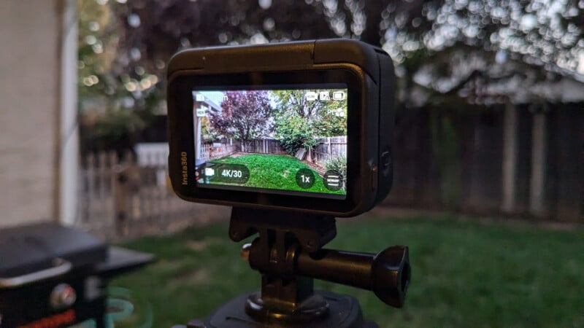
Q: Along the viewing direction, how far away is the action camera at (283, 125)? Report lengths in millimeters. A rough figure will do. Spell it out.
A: two hundred thirty-one millimetres
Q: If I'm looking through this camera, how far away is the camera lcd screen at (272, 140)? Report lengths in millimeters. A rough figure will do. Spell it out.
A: two hundred thirty-four millimetres
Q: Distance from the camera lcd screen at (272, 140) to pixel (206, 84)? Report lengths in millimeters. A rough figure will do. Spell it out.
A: thirty-one millimetres
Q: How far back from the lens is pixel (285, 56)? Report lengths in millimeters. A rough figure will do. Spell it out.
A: two hundred twenty-four millimetres
